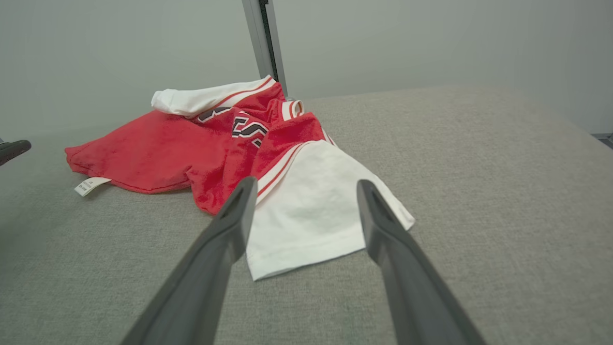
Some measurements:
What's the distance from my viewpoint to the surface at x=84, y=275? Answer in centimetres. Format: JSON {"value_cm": 19.6}
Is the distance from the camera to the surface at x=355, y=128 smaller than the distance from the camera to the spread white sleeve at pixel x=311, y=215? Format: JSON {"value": false}
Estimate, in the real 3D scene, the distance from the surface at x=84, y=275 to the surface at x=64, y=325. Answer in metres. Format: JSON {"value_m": 0.037}
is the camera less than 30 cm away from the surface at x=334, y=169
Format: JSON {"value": true}
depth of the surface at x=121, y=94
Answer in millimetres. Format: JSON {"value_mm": 701}
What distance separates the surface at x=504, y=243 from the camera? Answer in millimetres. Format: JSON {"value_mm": 180}
